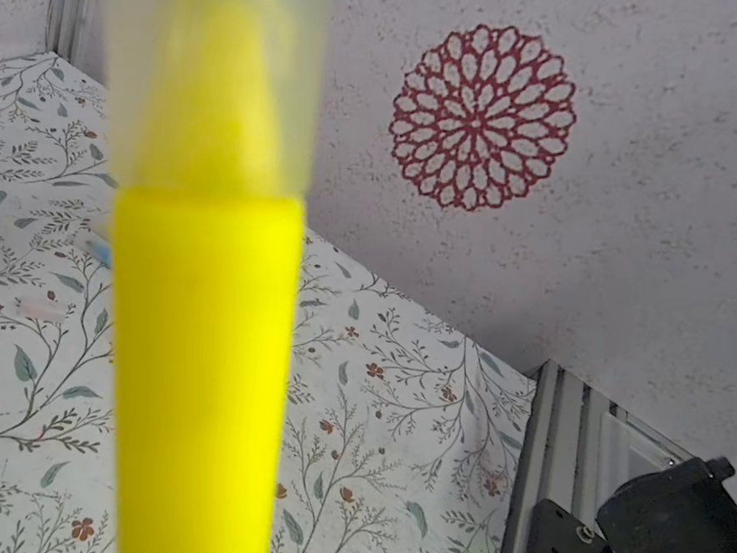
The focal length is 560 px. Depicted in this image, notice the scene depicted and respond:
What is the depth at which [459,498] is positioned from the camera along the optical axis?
0.487 meters

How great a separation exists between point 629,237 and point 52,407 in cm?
55.3

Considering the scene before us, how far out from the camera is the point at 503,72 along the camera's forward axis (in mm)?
625

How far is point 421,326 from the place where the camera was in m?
0.645

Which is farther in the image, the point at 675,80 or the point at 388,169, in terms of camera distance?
the point at 388,169

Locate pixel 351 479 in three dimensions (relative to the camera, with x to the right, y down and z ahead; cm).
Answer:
(-1.5, 14.6, 44.0)

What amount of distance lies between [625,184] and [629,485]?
309mm

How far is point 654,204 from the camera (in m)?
0.632

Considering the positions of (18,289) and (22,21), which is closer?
(18,289)

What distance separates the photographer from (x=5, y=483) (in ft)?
0.939

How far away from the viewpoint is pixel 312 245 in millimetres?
658

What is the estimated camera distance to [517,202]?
2.181 feet

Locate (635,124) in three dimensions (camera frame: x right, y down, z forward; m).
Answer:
(0.220, -0.122, 0.613)

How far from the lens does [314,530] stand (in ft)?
1.273

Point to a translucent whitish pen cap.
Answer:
(213, 1)

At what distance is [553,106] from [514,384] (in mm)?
255

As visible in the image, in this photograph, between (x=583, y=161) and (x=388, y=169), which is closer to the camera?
(x=583, y=161)

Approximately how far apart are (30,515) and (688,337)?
2.044 ft
